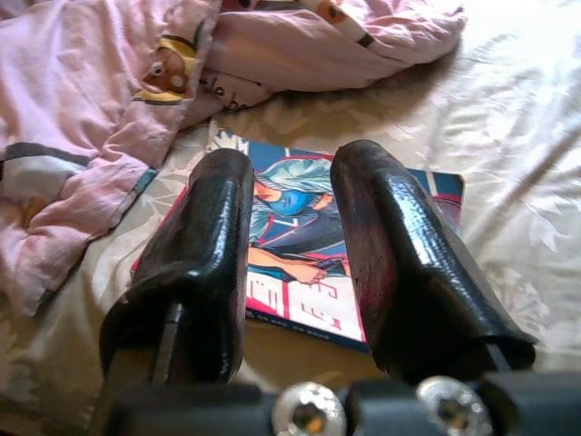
Estimate depth: point (73, 394). In centimetres, please.
Depth: 25.2 cm.
How far into the scene is point (556, 29), counting from the camera? In centimetres, please.
Roughly 46.1 cm from the viewpoint.
From where this photo was taken, how far away is point (98, 282)? In centimetres, please.
25.2 cm or so.
Any idea how far point (450, 121) is from point (73, 394)? In centimetres, please.
approx 39.1 cm
Need depth of point (131, 369) from the camera. In centimetres, please.
Approximately 6.4 cm.
What is the depth value of point (450, 121)? In centimetres, please.
Point (450, 121) sits about 35.4 cm away.
